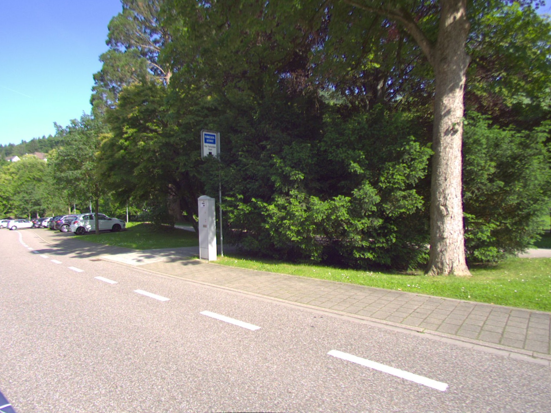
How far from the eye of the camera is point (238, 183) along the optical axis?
370 inches

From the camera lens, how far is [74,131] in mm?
20963

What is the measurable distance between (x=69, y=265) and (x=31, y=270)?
0.97 meters

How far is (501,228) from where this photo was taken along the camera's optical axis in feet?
27.8

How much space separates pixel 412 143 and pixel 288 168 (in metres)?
2.58

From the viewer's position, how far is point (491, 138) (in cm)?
752

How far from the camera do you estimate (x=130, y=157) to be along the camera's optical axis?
14.7m

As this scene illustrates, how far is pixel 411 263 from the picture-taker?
9070 mm

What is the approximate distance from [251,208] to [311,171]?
177cm

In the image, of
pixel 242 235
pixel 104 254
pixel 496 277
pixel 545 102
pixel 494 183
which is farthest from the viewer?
pixel 104 254

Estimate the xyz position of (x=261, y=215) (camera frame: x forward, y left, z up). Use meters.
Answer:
(9.14, 0.39, -0.24)

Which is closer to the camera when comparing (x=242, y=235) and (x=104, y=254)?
(x=242, y=235)

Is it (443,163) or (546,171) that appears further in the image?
(546,171)

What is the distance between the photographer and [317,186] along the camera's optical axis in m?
8.84

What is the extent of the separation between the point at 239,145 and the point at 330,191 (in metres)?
2.69

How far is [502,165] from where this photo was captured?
785 cm

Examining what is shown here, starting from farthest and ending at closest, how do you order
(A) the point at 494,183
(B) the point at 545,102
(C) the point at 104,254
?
(C) the point at 104,254, (B) the point at 545,102, (A) the point at 494,183

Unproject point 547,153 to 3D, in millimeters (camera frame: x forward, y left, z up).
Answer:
(7560, -5580, 1071)

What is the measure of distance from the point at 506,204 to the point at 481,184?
0.86 metres

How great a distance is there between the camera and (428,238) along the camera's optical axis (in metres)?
7.94

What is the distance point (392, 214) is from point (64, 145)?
21.9 m

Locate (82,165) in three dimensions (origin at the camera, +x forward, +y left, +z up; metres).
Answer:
(20.16, 11.79, 2.44)

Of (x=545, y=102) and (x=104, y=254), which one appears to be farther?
(x=104, y=254)
